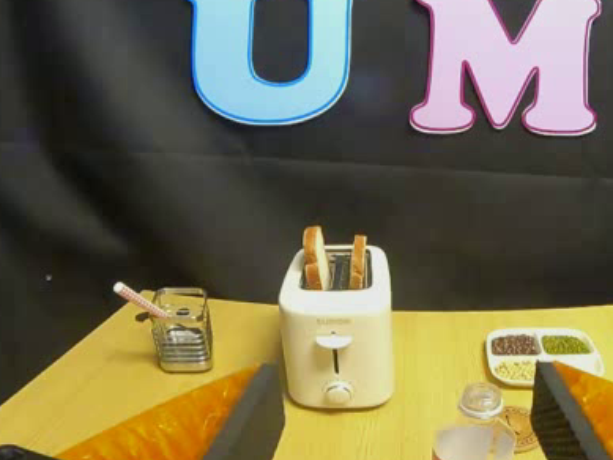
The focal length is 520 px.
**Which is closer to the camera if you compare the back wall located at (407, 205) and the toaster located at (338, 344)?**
toaster

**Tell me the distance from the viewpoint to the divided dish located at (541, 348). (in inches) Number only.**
25.2

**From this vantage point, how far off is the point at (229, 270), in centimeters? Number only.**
91.0

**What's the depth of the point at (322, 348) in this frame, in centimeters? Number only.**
53.3

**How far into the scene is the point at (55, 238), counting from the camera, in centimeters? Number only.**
91.4

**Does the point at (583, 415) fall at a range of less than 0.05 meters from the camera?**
no

